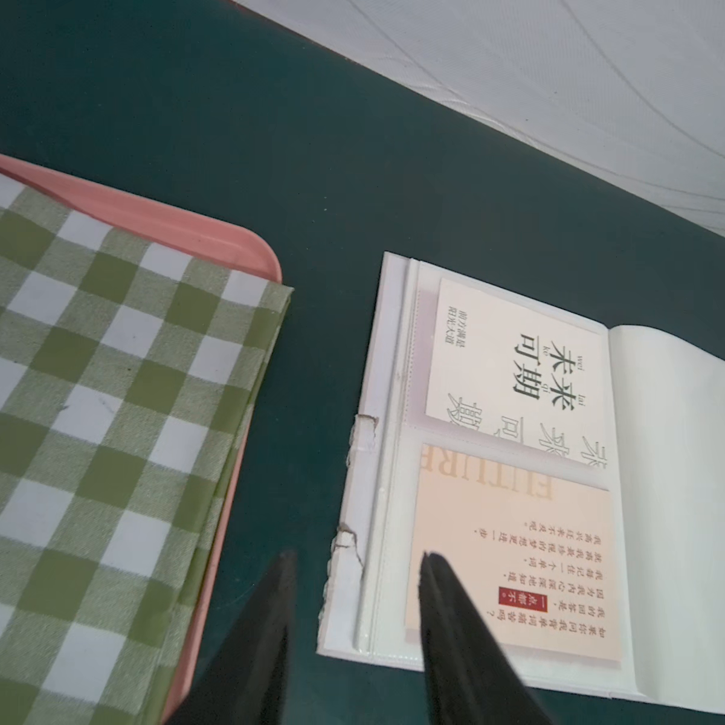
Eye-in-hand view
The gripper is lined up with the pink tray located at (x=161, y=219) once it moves 126 mm left and 43 mm up.
